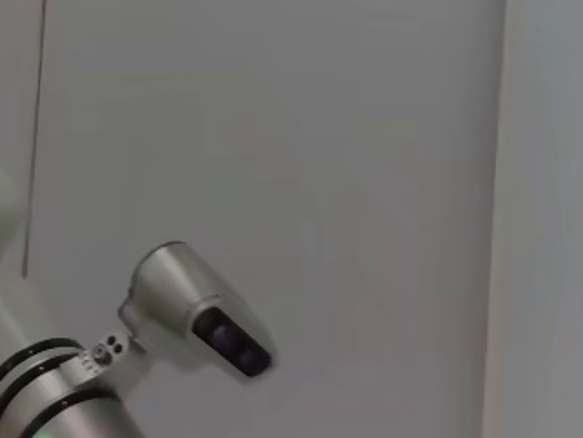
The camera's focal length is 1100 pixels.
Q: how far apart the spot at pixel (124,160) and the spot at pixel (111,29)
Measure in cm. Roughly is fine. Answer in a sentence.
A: A straight line from the spot at pixel (124,160) to the spot at pixel (111,29) would be 9 cm long.
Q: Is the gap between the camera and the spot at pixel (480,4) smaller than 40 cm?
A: No.
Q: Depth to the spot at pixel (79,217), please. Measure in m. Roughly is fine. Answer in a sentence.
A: Relative to the camera, the spot at pixel (79,217) sits at a depth of 0.71 m.
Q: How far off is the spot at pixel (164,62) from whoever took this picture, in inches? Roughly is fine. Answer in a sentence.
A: The z-distance from the camera to the spot at pixel (164,62) is 29 in.
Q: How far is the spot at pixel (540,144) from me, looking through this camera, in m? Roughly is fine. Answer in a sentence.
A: The spot at pixel (540,144) has a depth from the camera of 0.82 m.
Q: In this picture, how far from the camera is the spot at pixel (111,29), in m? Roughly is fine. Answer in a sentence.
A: The estimated depth of the spot at pixel (111,29) from the camera is 0.72 m.
